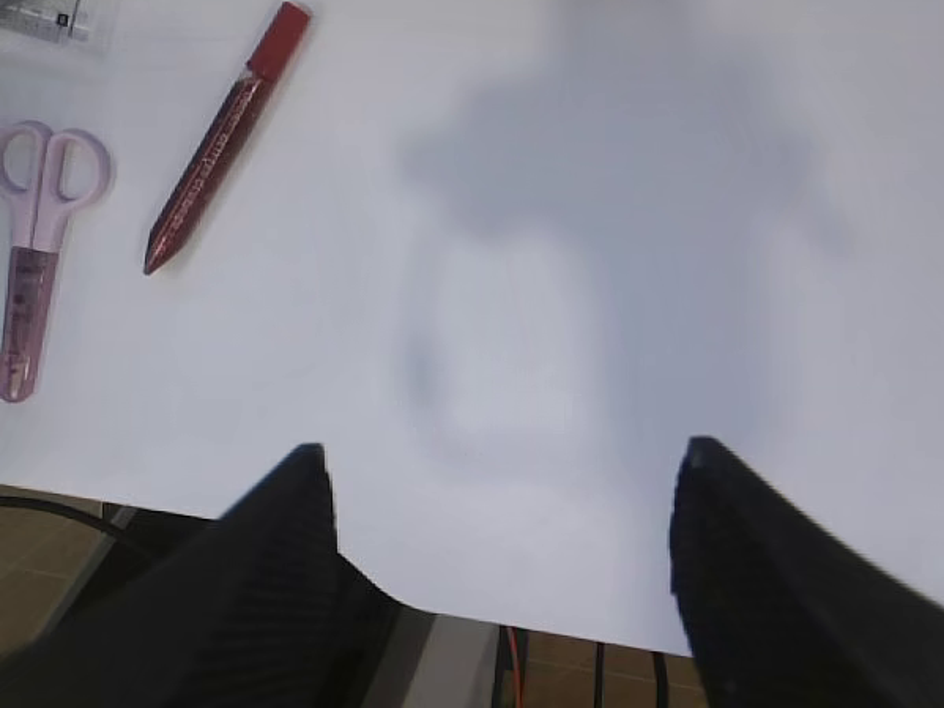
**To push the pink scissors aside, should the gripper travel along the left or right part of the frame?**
left

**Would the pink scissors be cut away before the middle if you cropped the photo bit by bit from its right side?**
no

